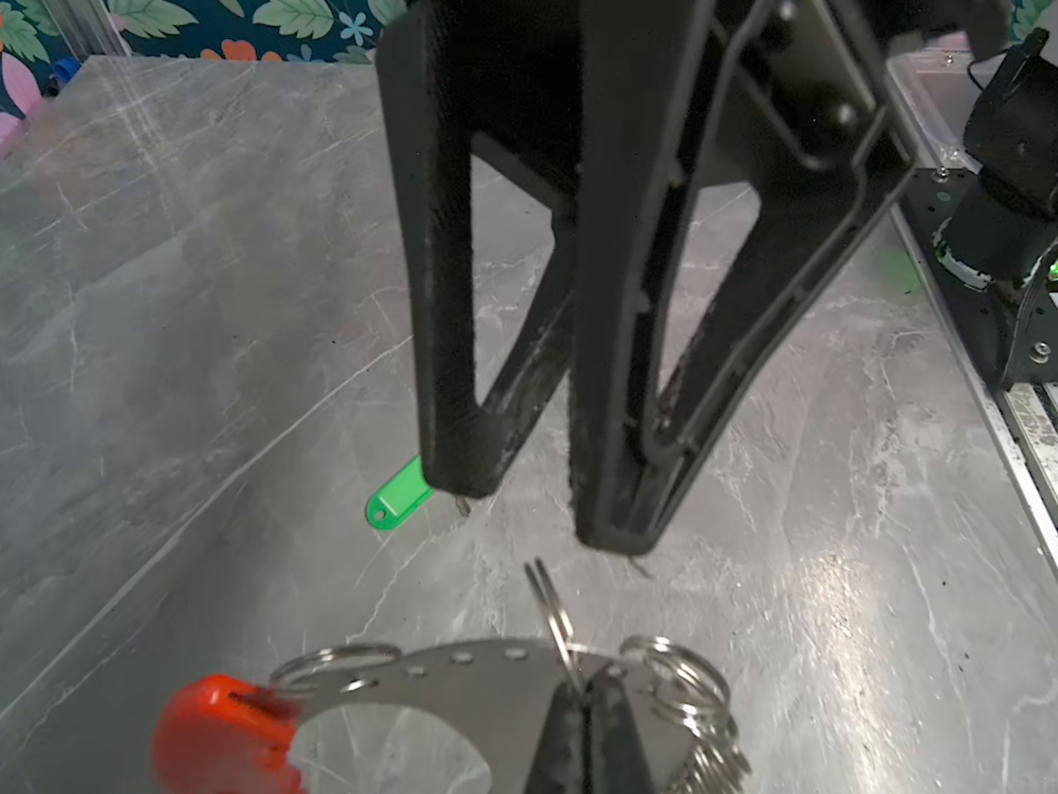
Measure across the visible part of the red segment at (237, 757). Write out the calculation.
Physical size ≈ 3.0 cm
Edges: (158, 727), (301, 781)
Size in the image = √((301 - 158)² + (781 - 727)²) = 153 px
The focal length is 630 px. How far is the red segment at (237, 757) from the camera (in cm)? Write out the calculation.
Distance from the camera = focal length · physical size / size in the image = 630 · 3.0 / 153 = 12.4 cm
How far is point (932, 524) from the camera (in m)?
0.350
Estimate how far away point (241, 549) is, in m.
0.324
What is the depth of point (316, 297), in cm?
42.3
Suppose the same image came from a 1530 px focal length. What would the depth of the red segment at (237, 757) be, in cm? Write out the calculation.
Distance from the camera = focal length · physical size / size in the image = 1530 · 3.0 / 153 = 30.0 cm
